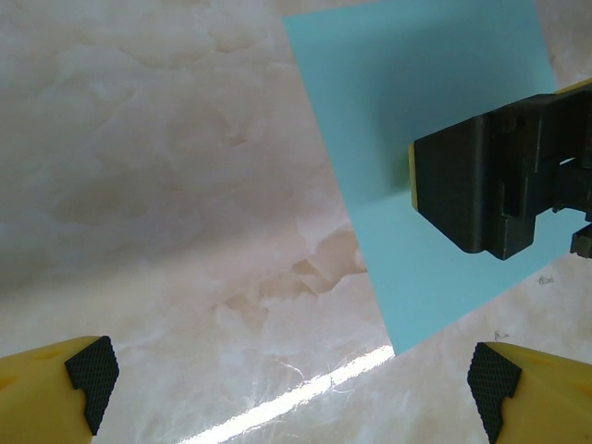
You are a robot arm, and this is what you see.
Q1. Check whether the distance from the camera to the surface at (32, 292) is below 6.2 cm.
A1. No.

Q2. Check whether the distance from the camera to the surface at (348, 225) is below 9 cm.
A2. No.

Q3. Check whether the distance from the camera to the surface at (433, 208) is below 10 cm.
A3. No.

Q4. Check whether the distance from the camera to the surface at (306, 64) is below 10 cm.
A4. No.

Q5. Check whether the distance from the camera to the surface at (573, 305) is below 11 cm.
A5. No.

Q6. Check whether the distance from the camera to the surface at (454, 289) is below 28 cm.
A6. Yes.

